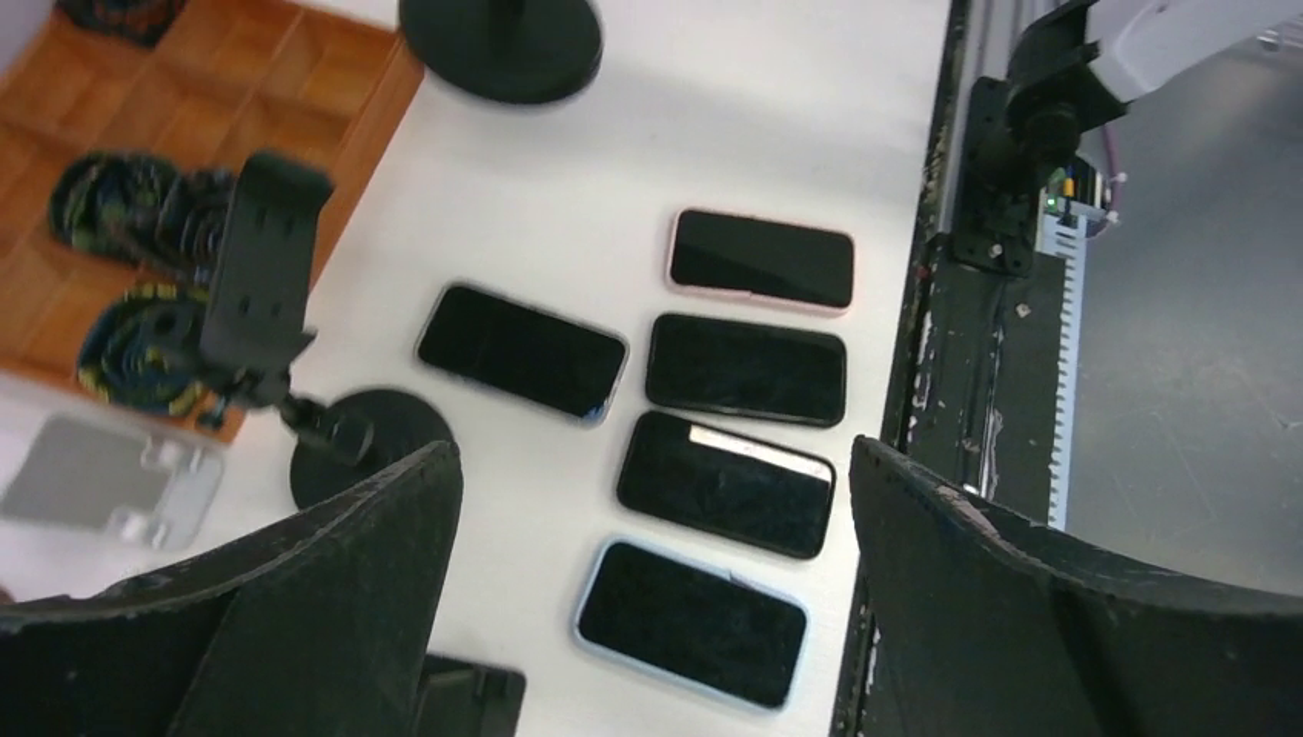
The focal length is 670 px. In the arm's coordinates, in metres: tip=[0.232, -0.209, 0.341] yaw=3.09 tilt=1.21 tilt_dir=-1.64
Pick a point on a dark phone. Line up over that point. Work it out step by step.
Dark phone: pixel (749, 369)
Going straight down, the gripper lands at: (638, 551)
Offset right in the picture: about 0.083 m
Offset up in the picture: about 0.133 m
Picture right, in the arm's axes = (cos(yaw), sin(yaw)) = (cos(3.09), sin(3.09)) = (-0.999, 0.052)
Picture up, in the arm's axes = (-sin(yaw), cos(yaw)) = (-0.052, -0.999)
Move = offset right * picture right + offset up * picture up = 0.083 * (-0.999, 0.052) + 0.133 * (-0.052, -0.999) = (-0.090, -0.129) m
New position = tip + move = (0.232, -0.209) + (-0.090, -0.129) = (0.142, -0.338) m
Length of the move = sqrt((-0.090)^2 + (-0.129)^2) = 0.157 m
Lined up to begin with (within 0.02 m)? 0.157 >= 0.02, so no
